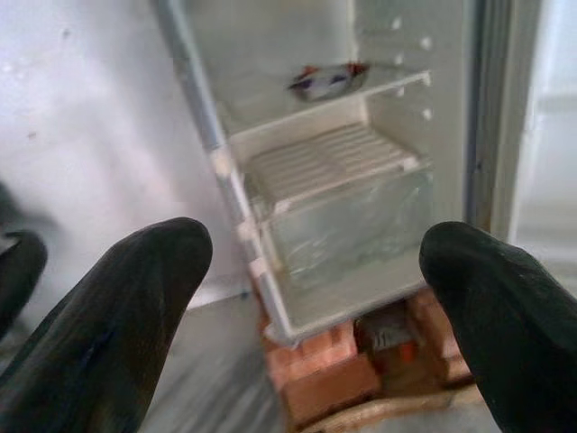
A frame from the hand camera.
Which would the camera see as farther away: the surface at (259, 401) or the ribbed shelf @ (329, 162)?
The surface at (259, 401).
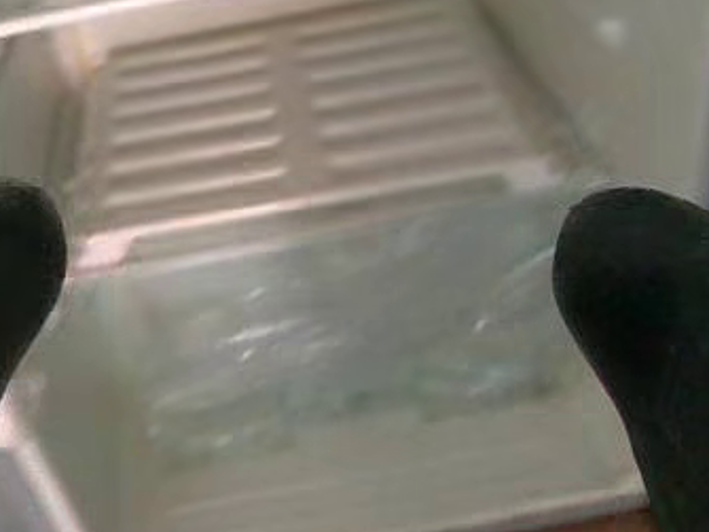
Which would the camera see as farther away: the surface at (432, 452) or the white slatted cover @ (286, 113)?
The surface at (432, 452).
